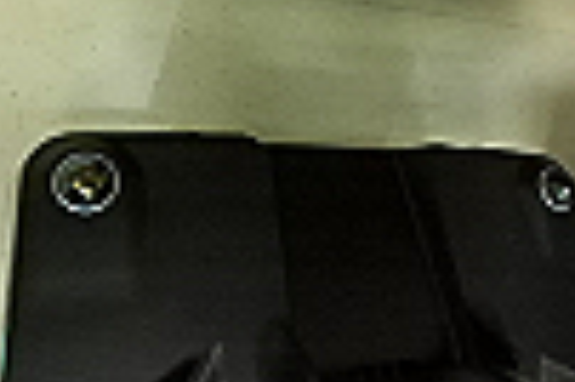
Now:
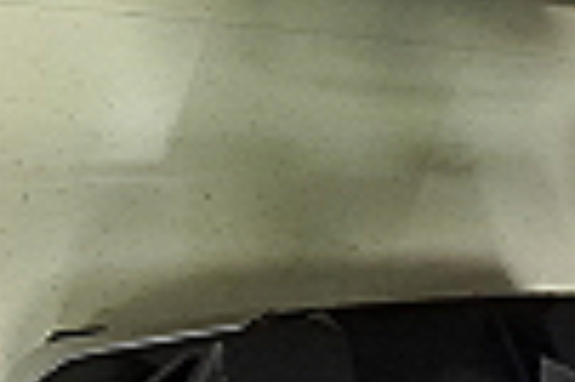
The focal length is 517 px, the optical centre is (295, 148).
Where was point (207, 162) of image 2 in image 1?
[182, 102]
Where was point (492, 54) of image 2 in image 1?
[449, 18]
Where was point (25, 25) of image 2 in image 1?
out of view
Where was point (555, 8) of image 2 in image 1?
out of view
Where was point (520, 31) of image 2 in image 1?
out of view
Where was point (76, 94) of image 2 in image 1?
[66, 37]
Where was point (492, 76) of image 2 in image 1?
[447, 38]
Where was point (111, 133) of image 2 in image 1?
[96, 73]
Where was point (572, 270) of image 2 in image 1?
hidden
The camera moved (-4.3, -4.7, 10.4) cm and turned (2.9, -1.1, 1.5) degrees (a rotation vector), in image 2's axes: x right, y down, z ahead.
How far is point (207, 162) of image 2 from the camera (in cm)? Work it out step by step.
In image 1: (182, 102)
Lens distortion: small
Without the rotation = (182, 102) rotated by (-2.9, 1.1, -1.5) degrees = (192, 131)
Parallax in y = 131 − 162 = -31 px
Pixels from centre = 131 − 148 = -17 px
Depth = (focal length × move down − pixels from centre × move ahead) / parallax = (517 × (-4.7) − (-17) × 10.4) / (-31) = (-2429.9 − (-176.8)) / (-31) = -2253.1 / (-31) = 72.7 cm
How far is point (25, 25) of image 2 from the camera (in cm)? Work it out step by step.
In image 1: out of view, so can't triangulate
Depth by eye ≈ 71.3 cm
